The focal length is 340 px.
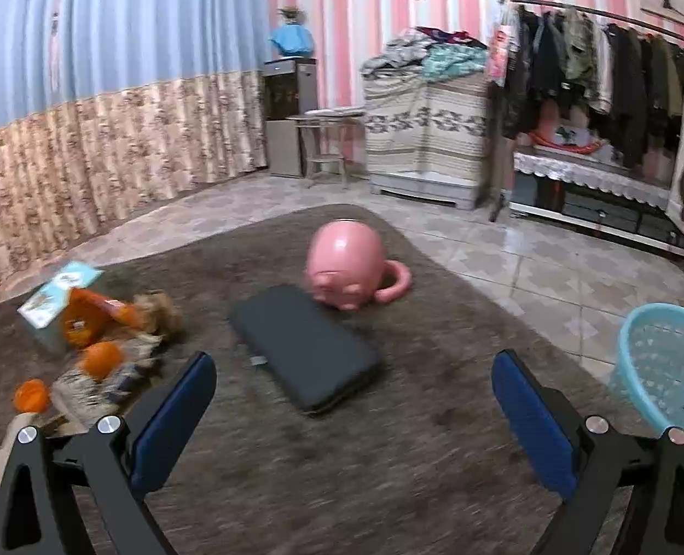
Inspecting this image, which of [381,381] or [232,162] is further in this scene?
[232,162]

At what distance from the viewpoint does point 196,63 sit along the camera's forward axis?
203.1 cm

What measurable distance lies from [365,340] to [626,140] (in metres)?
1.84

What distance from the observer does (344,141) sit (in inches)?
98.63

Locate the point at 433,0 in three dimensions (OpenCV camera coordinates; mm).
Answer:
(626, -1928, 1703)

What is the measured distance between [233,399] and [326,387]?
7.7 cm

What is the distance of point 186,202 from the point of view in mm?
2341

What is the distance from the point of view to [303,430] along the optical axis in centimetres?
22.3

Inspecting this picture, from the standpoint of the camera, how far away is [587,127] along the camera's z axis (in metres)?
1.56

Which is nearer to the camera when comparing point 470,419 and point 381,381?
point 470,419

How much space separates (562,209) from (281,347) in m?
1.96

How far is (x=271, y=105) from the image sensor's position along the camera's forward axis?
8.362 feet

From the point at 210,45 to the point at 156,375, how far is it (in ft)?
8.98

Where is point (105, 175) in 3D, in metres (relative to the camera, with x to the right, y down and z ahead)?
(-1.615, -0.667, 1.805)

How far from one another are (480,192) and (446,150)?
0.34 metres

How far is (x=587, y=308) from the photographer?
1055 millimetres

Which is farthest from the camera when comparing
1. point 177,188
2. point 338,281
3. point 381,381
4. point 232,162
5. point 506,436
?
point 232,162

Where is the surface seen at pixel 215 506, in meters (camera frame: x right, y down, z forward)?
(-0.081, 0.146, 0.168)

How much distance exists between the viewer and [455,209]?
1958 mm

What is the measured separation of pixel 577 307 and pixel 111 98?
283.1cm

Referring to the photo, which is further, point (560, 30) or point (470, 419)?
point (560, 30)

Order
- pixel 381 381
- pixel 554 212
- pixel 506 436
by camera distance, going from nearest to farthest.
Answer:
pixel 506 436 → pixel 381 381 → pixel 554 212

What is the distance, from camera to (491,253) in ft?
4.77
